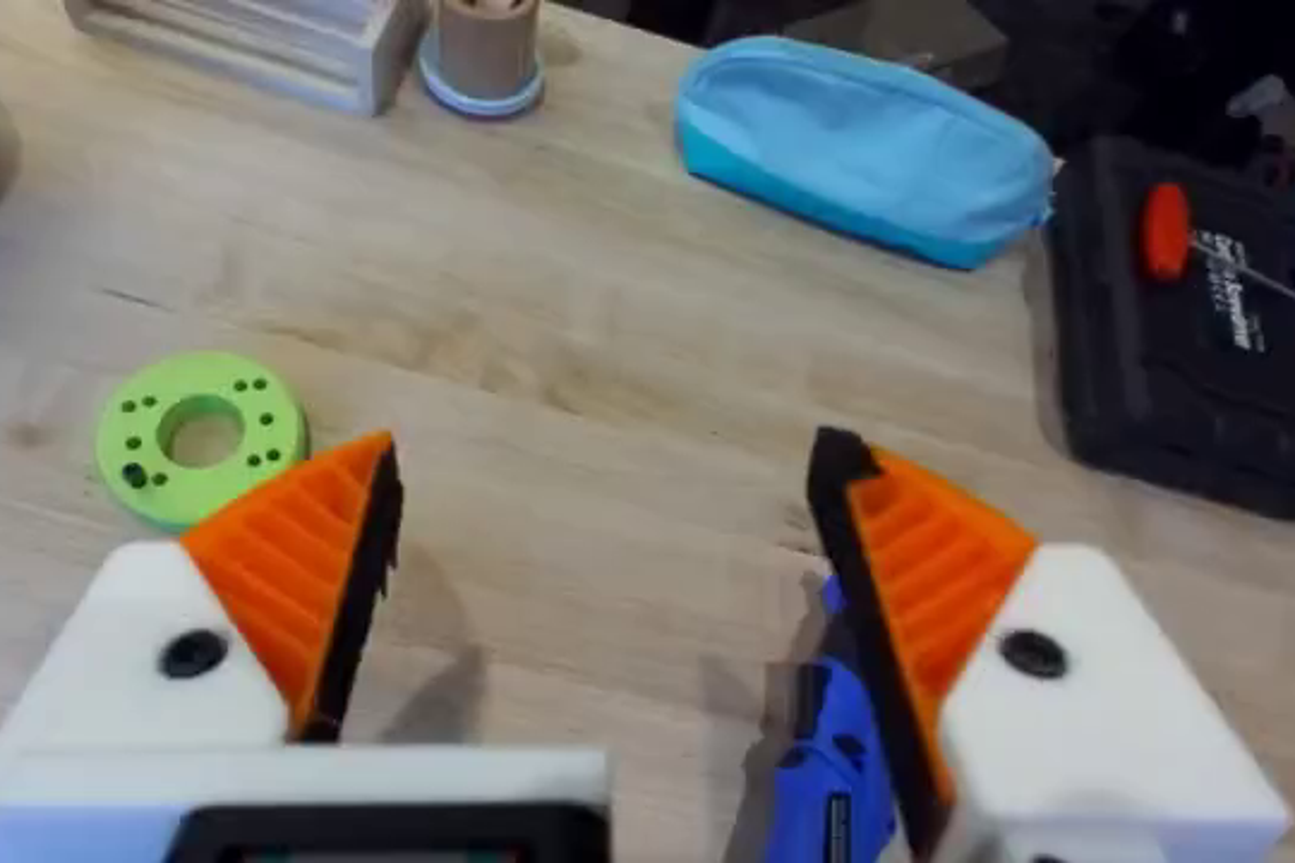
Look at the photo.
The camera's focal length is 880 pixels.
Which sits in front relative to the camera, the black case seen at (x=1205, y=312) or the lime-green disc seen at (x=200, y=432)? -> The lime-green disc.
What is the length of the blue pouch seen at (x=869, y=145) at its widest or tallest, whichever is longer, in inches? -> 9 inches.
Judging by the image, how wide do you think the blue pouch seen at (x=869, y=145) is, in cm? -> 10 centimeters.
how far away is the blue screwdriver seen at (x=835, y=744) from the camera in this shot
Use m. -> 0.39 meters.
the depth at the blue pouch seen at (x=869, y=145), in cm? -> 53 centimeters.
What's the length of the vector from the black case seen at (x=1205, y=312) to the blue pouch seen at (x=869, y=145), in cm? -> 22 centimeters.
